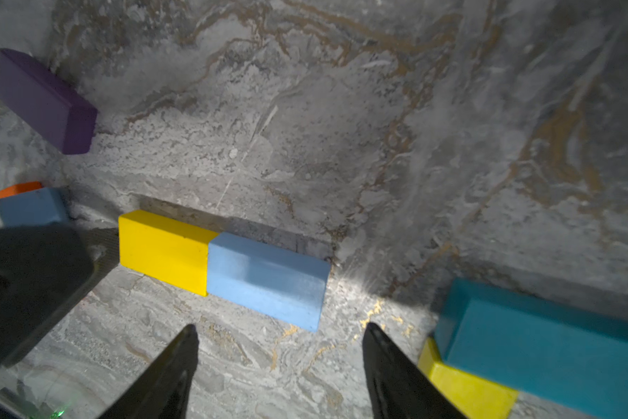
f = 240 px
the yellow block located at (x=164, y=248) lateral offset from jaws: Left by 0.064 meters.
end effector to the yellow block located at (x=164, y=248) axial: 0.039 meters.
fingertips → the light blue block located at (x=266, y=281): 0.024 meters.
